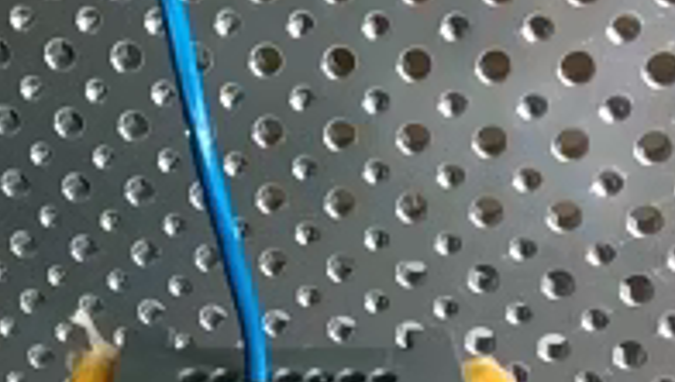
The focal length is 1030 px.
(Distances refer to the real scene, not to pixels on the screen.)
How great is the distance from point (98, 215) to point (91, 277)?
0.02 m

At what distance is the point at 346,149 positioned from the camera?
0.931 feet

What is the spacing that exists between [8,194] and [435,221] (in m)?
0.13

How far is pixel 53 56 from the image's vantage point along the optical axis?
29.1 cm

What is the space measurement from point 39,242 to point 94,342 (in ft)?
0.12

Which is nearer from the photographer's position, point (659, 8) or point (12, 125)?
point (659, 8)

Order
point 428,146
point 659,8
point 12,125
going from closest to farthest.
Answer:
point 659,8
point 428,146
point 12,125

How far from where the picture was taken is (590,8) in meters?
0.26

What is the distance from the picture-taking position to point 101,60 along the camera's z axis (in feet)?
0.94

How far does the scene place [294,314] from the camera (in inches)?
12.02

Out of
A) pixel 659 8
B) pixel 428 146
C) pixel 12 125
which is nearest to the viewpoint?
pixel 659 8

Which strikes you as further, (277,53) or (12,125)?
(12,125)

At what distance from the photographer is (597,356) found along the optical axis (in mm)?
292

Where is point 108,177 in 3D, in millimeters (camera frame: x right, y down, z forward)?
(-67, -4, 300)

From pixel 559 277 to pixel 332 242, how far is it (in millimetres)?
63

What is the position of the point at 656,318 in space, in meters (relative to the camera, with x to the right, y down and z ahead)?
(0.086, 0.035, 0.284)

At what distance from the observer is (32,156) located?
30.3cm

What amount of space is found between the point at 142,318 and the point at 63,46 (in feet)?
0.28

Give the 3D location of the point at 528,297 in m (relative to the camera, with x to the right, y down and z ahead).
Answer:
(0.053, 0.030, 0.289)

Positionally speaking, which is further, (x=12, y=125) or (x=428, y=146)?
(x=12, y=125)

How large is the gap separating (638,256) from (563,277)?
0.068 ft

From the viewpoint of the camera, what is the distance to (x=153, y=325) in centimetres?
31.6

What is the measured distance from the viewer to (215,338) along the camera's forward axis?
1.029 ft
